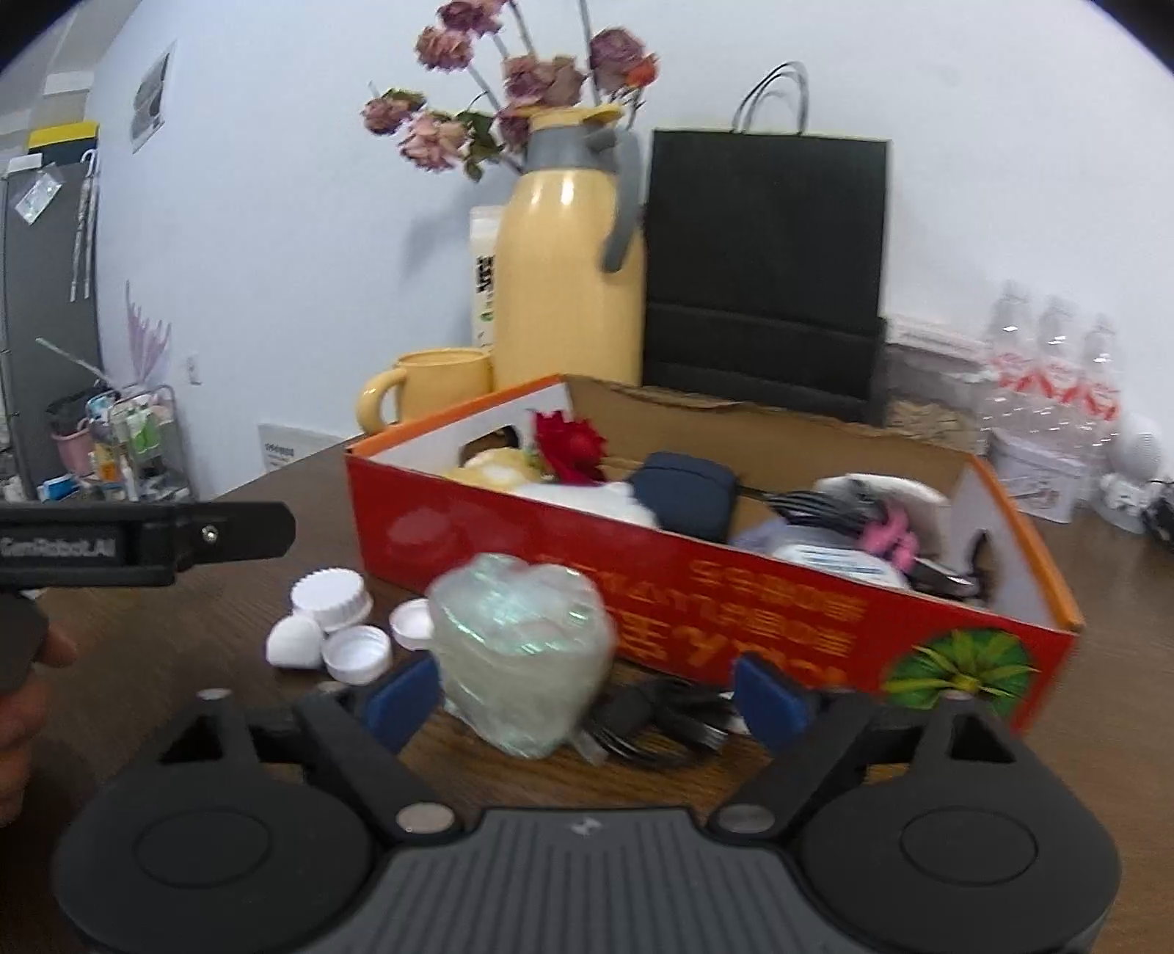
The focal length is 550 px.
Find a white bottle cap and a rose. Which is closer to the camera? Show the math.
White bottle cap: at (336, 597), depth ≈ 23.3 cm
Rose: at (569, 445), depth ≈ 28.4 cm
Compare the depths: 23.3 < 28.4
Closer to the camera: white bottle cap
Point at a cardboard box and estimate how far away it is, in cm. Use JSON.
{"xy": [690, 604], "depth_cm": 19.3}
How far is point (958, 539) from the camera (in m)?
0.289
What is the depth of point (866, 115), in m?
0.424
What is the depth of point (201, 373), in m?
1.194
